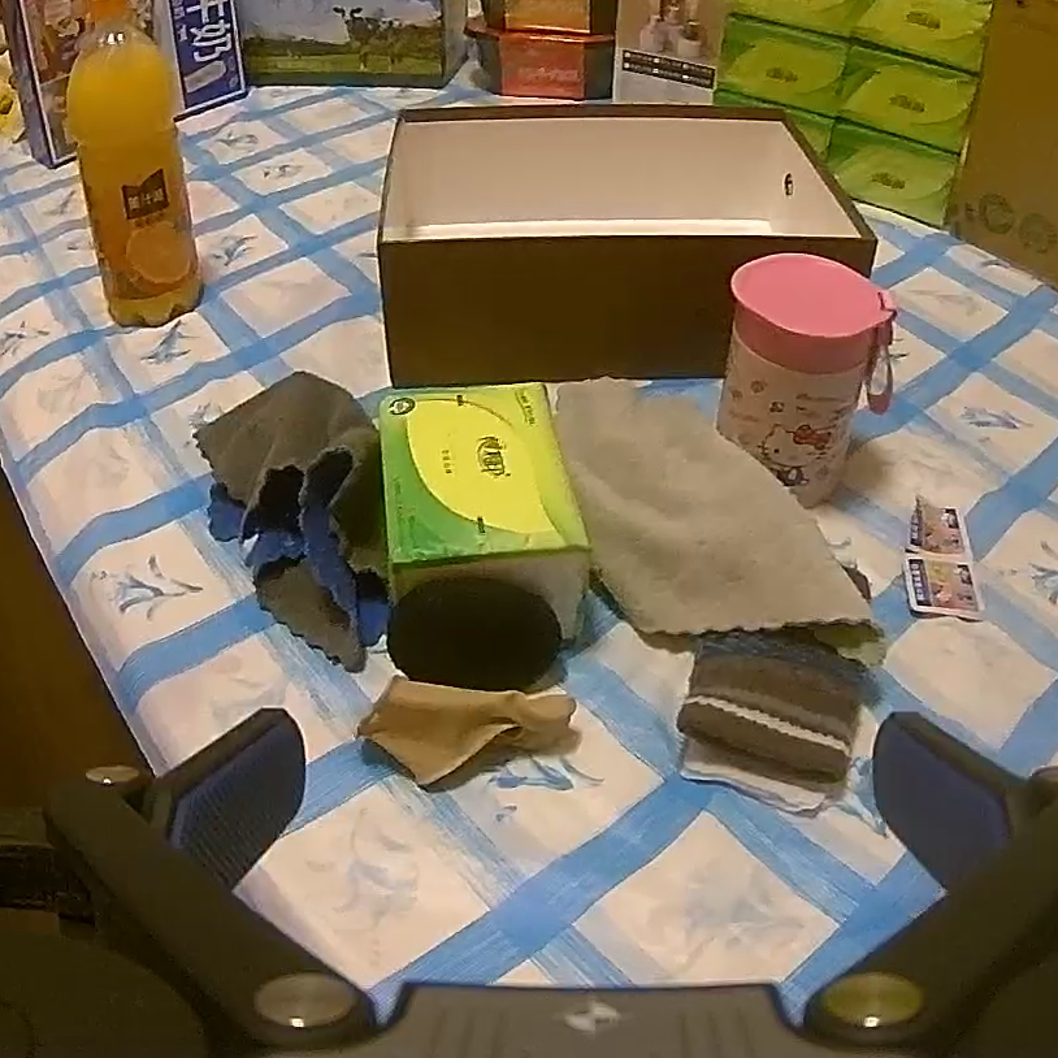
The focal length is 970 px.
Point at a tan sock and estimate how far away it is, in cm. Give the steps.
Position in the image: (468, 718)
Edges: (358, 729), (559, 742)
Size in pixels = √((559 − 358)² + (742 − 729)²) = 201 px
Physical size ≈ 10.1 cm
Depth = focal length × physical size ÷ size in pixels = 970 × 10.1 ÷ 201 = 48.7 cm
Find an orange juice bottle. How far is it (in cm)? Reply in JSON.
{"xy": [133, 172], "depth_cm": 65.9}
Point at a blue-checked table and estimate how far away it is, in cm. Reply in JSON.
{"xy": [748, 900], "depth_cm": 41.7}
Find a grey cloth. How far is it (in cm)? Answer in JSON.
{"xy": [696, 523], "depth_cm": 54.0}
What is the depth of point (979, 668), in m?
0.52
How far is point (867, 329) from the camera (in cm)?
53.0
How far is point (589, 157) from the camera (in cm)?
82.7
